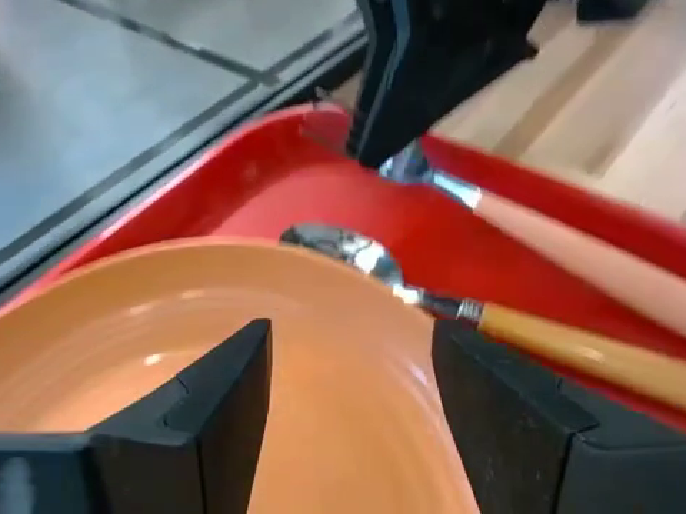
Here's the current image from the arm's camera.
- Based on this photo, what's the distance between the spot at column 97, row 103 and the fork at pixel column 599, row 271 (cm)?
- About 226.6cm, straight-line.
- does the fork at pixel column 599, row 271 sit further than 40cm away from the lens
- no
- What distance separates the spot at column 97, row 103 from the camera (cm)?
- Estimated at 199.9cm.
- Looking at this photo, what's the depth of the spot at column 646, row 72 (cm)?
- Estimated at 31.5cm.
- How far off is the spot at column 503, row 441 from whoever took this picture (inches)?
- Close to 3.0in.
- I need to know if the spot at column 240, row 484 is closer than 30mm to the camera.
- no
